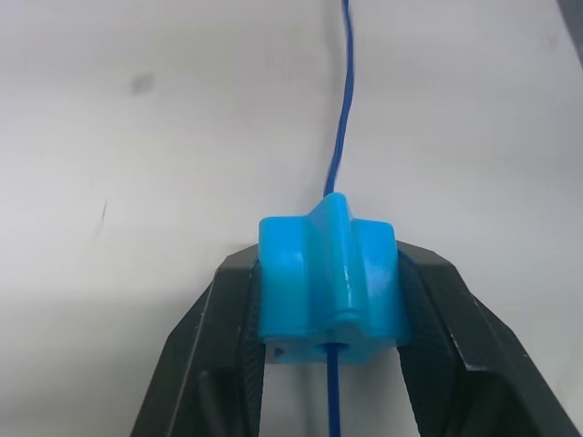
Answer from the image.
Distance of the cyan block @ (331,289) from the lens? ~2.8 inches
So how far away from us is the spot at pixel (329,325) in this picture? ~2.8 inches
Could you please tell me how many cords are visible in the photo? There is one cord visible.
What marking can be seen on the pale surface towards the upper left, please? A small grey smudge
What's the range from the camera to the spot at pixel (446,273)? ~2.9 inches
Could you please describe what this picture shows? A black two-fingered gripper holds a bright blue plastic piece with a dark blue cord running through it, above a pale, smooth surface.
